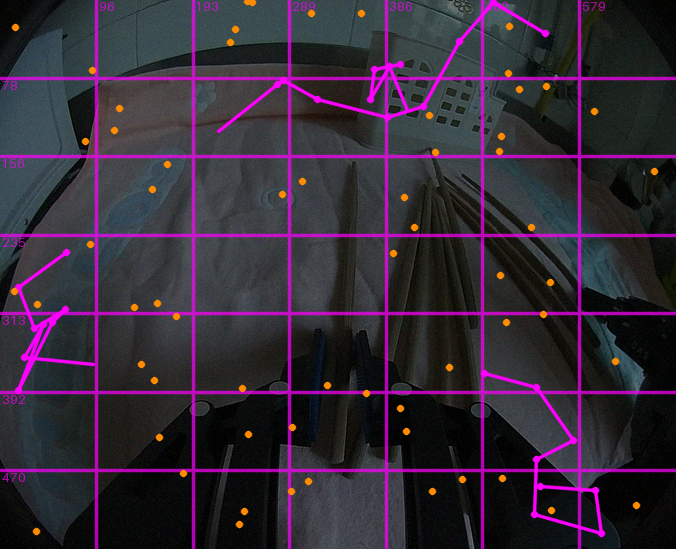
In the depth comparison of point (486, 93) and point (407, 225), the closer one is point (407, 225).
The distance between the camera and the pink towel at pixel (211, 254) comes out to fifteen centimetres.
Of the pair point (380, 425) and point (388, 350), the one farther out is point (388, 350).
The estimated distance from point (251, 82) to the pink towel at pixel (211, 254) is twenty-seven centimetres.
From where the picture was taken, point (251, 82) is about twenty-seven centimetres away.
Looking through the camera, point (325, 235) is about seventeen centimetres away.
